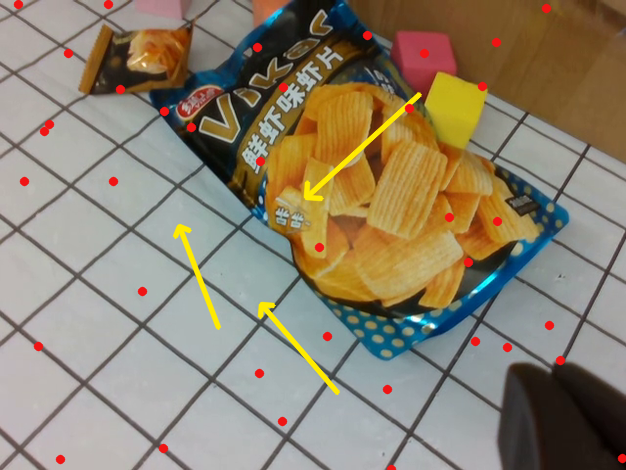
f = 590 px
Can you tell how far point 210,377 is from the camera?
~30.0 cm
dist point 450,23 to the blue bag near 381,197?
~16.3 cm
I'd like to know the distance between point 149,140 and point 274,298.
~13.4 cm
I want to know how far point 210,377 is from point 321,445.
~6.4 cm
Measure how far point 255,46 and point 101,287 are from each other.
~18.1 cm
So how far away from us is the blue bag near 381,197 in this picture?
~31.3 cm
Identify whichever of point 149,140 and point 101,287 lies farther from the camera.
Point 149,140
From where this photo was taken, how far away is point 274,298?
~32.6 cm
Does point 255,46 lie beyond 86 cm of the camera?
No
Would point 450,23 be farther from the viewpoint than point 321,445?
Yes
